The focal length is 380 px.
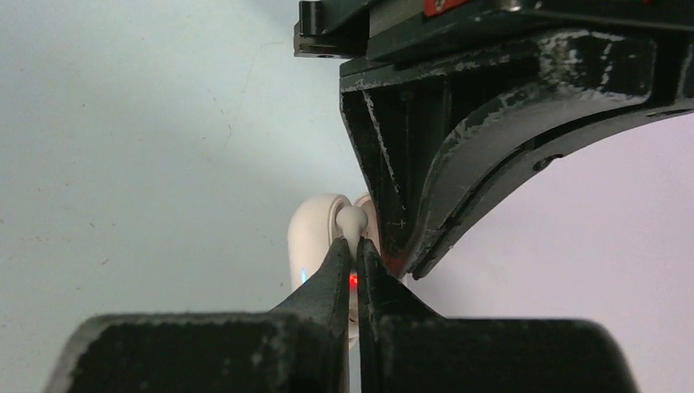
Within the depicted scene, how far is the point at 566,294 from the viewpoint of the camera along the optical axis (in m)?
0.522

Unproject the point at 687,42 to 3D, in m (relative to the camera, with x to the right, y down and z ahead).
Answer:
(0.058, -0.026, 0.063)

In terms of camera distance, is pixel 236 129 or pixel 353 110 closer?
pixel 353 110

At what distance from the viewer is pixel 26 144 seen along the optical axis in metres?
0.326

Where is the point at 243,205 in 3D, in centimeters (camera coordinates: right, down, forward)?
(-12.6, 1.2, 47.1)

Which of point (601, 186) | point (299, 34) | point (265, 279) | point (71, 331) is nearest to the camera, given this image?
point (299, 34)

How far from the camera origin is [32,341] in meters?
0.332

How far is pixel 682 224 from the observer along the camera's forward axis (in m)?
0.469

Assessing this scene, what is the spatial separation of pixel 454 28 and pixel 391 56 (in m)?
0.028

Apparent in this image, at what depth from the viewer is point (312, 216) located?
0.517 feet

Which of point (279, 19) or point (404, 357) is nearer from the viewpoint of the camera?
point (404, 357)

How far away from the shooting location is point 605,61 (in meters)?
0.058

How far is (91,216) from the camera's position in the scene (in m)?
0.360

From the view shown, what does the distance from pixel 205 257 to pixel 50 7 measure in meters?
0.272

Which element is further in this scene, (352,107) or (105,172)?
(105,172)

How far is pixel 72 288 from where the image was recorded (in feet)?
1.152

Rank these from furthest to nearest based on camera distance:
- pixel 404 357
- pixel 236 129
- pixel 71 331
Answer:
pixel 236 129 → pixel 71 331 → pixel 404 357

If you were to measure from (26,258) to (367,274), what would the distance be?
359 millimetres

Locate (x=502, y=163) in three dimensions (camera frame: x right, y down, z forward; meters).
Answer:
(0.044, -0.009, 0.106)

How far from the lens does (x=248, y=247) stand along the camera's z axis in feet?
1.563

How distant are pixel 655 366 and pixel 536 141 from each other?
20.04 inches

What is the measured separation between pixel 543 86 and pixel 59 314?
1.392ft

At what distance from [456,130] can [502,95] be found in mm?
15
